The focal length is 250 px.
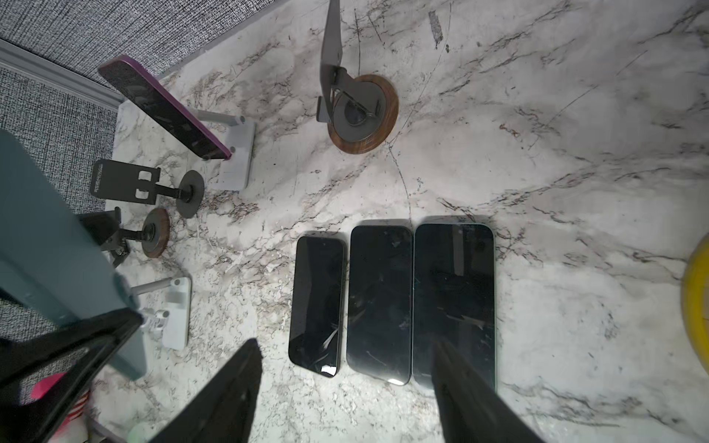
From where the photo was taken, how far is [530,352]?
0.20m

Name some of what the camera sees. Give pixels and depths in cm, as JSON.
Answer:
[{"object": "wood-based stand", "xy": [362, 115], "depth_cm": 29.4}]

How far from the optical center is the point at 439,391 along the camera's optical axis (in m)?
0.09

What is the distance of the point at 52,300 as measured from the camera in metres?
0.10

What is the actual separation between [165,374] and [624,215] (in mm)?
631

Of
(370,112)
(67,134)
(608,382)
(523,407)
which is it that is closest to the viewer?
(608,382)

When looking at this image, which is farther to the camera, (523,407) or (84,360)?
(523,407)

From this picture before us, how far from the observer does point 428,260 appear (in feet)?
0.80

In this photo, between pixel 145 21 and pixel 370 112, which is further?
pixel 145 21

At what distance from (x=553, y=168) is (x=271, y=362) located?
0.37m

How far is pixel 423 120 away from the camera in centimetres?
27.2

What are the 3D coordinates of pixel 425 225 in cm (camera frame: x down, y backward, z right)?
(1.2, -24.7, 8.1)

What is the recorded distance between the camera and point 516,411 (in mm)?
204

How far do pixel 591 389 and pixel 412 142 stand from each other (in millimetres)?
243

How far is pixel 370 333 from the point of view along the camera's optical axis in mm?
262

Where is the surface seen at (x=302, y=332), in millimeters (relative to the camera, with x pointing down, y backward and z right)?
(136, -300, -50)

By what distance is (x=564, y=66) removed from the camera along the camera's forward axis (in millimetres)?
218

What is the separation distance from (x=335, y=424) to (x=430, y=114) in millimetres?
336
